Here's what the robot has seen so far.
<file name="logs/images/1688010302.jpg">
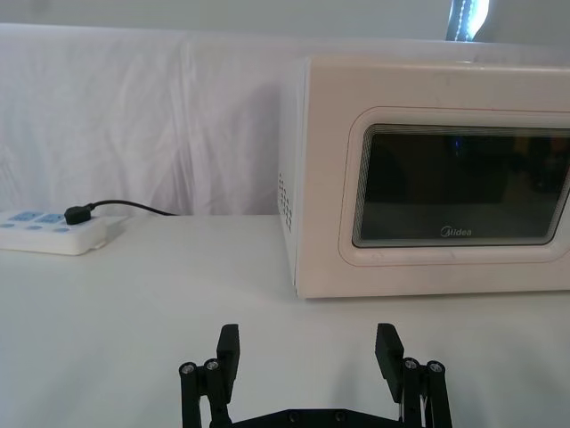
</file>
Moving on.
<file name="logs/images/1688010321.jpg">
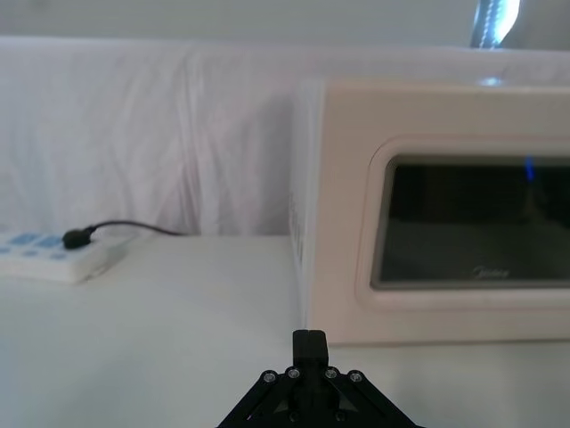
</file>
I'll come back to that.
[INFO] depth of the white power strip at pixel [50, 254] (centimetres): 45.2
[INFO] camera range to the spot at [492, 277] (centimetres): 32.5
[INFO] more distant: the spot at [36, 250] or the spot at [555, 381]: spot at [36, 250]
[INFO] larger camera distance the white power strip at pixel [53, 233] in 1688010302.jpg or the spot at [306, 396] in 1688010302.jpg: white power strip at pixel [53, 233] in 1688010302.jpg
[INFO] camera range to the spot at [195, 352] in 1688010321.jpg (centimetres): 33.9
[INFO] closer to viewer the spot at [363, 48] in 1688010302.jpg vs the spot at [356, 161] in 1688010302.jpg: spot at [356, 161] in 1688010302.jpg
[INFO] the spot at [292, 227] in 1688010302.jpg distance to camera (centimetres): 38.3
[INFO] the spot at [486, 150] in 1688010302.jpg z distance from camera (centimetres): 33.9
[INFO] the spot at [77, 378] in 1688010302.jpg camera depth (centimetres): 28.3
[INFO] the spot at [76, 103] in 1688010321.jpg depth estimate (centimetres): 56.7
